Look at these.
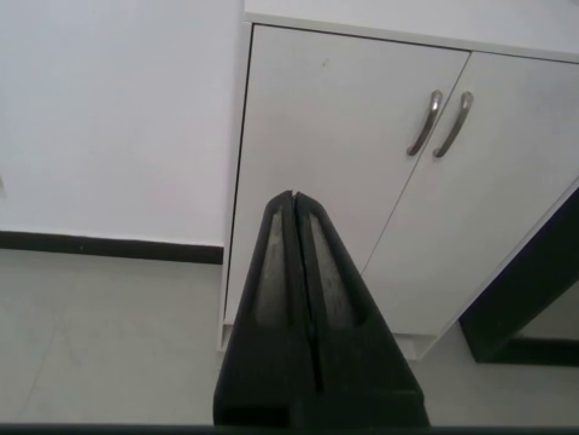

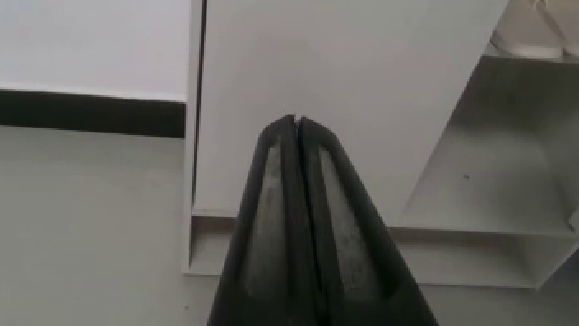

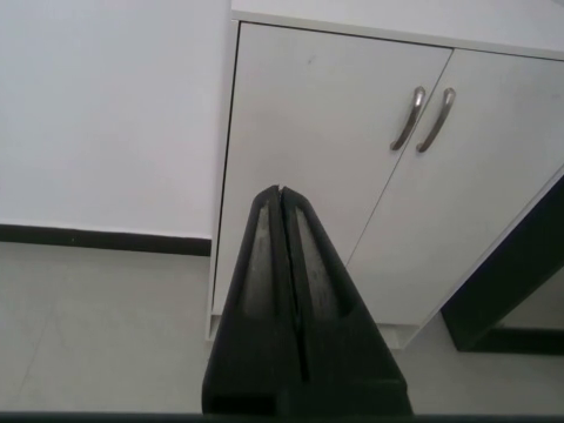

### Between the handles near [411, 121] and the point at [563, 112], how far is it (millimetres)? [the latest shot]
204

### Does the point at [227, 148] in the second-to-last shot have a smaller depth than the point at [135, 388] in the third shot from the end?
Yes

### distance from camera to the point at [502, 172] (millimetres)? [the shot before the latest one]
735

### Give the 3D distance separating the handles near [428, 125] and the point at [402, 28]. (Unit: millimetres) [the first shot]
119

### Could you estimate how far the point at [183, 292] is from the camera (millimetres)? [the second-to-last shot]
677

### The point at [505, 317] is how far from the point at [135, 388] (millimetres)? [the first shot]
840

